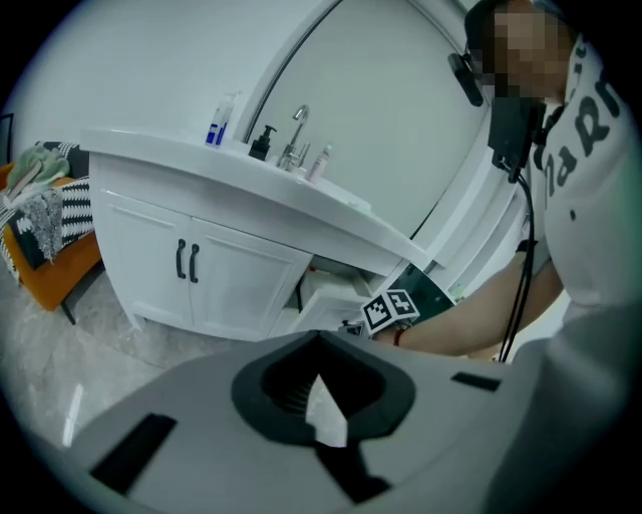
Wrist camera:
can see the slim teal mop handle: False.
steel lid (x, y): Can't see any steel lid.
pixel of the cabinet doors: [185, 266]
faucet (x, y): [296, 136]
